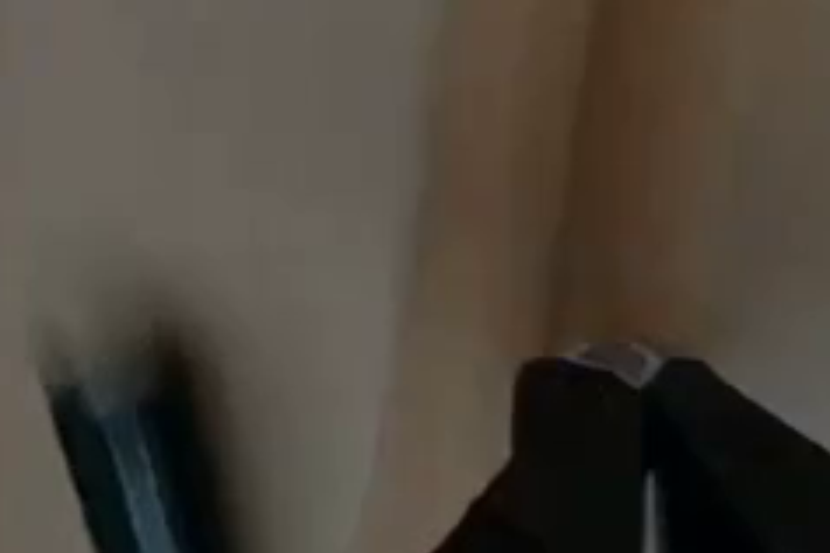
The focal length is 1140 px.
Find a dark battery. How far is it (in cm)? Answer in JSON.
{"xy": [131, 498], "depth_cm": 11.4}
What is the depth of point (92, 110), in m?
0.106
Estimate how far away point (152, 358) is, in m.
0.117
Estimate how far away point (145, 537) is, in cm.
11.5
